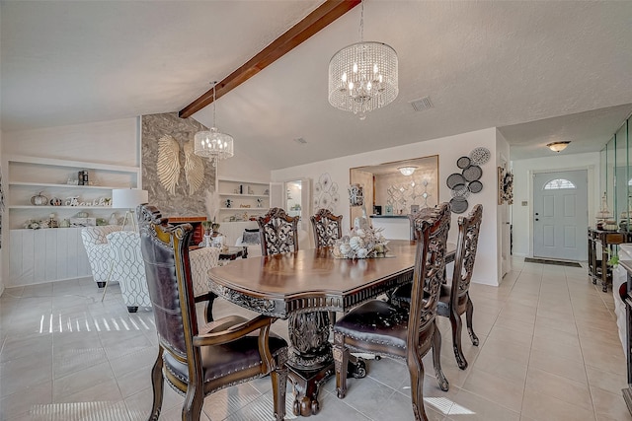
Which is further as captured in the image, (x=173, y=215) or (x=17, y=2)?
(x=173, y=215)

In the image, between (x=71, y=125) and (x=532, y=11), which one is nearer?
(x=532, y=11)

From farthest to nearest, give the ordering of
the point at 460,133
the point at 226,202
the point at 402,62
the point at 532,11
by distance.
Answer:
the point at 226,202, the point at 460,133, the point at 402,62, the point at 532,11

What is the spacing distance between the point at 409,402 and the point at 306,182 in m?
5.68

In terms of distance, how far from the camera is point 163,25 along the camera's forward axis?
8.27ft

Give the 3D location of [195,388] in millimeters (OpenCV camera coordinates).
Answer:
(-498, 736, 1071)

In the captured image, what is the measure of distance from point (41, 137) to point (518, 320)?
746 cm

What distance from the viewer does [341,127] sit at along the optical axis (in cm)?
505

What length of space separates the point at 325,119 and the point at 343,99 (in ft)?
7.13

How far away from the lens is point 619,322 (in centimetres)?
236

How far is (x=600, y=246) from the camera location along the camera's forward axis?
3977 mm

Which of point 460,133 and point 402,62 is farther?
point 460,133

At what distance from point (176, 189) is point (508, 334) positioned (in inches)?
256

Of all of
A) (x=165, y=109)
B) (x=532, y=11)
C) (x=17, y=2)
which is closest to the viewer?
(x=17, y=2)

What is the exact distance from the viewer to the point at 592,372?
1.87 m

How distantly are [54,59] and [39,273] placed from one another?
3.61 meters

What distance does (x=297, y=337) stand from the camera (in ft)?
5.67

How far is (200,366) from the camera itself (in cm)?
109

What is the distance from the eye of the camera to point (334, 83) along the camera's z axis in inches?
103

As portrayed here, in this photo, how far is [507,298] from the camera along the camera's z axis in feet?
11.3

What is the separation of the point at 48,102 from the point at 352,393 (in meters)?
4.93

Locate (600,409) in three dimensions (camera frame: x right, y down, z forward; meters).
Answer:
(1.66, 1.16, 1.52)

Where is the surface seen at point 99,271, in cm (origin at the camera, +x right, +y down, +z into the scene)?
(-325, 92, 390)
